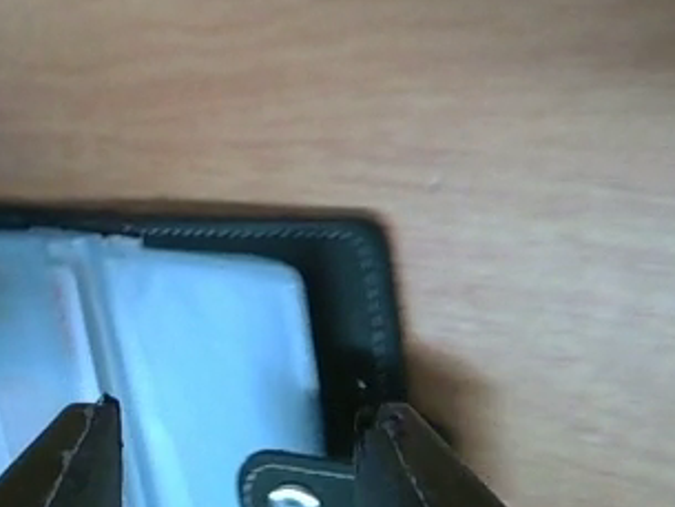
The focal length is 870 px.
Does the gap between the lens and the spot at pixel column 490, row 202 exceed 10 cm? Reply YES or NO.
YES
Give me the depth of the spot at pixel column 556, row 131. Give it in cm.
14.5 cm
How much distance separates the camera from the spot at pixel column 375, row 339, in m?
0.171 m
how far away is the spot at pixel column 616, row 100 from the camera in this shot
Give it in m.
0.139 m
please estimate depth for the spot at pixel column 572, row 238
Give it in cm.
15.2 cm
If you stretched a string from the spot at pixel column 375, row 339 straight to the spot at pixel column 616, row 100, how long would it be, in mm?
63 mm
